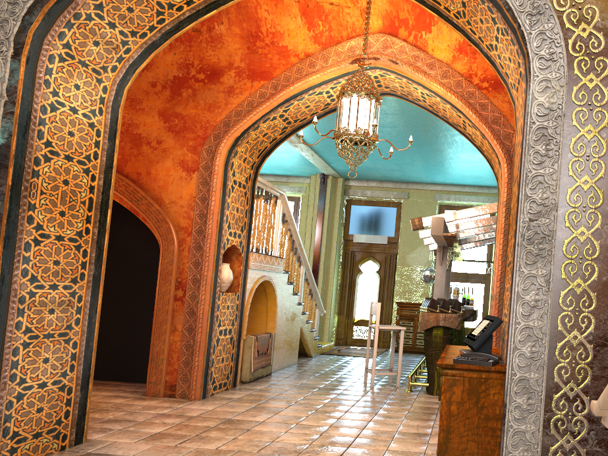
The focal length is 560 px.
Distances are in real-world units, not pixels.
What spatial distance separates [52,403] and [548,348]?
3.98m

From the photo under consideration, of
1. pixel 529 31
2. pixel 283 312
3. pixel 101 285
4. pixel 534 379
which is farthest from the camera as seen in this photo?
pixel 283 312

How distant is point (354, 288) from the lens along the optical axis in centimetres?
1517

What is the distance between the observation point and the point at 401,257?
577 inches

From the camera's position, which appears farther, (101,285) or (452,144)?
(452,144)

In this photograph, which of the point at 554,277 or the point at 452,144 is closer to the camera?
the point at 554,277

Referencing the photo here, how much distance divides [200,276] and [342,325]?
8.03 metres

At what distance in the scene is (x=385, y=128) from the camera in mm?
10278

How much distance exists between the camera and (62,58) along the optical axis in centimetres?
504

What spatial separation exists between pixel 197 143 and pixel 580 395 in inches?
234

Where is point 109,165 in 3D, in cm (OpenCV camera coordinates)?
(-168, -53, 565)

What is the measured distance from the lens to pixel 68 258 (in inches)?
205

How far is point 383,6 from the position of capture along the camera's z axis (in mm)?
7007

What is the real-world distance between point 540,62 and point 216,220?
4968 millimetres

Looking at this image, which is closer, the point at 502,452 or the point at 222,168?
the point at 502,452

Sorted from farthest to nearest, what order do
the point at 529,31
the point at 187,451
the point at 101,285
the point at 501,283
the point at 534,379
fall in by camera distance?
the point at 501,283
the point at 101,285
the point at 187,451
the point at 529,31
the point at 534,379

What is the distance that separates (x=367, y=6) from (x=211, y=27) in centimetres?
225

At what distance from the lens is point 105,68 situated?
545cm

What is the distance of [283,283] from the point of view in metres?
10.2

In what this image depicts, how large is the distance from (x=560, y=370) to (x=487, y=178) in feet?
34.3

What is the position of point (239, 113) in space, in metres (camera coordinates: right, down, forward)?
(-0.80, -1.45, 7.74)

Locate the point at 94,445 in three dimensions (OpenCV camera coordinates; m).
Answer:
(-1.75, 1.91, 5.36)

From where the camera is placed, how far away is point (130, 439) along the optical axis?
5574 millimetres
